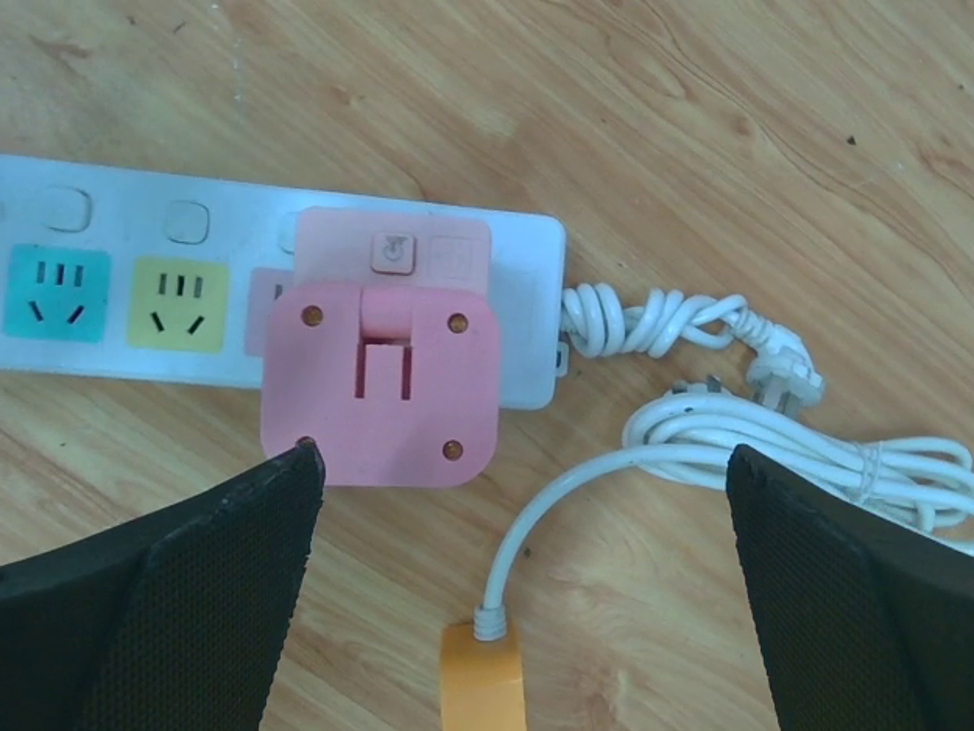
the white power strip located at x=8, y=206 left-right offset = left: 7.5 inches
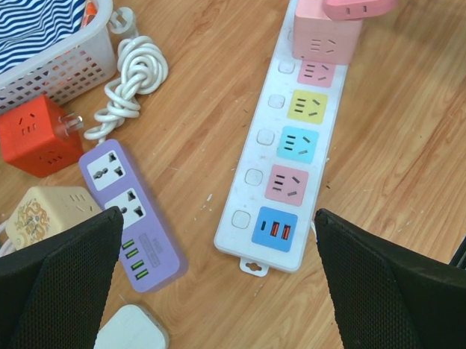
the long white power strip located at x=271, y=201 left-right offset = right: 1.8 inches
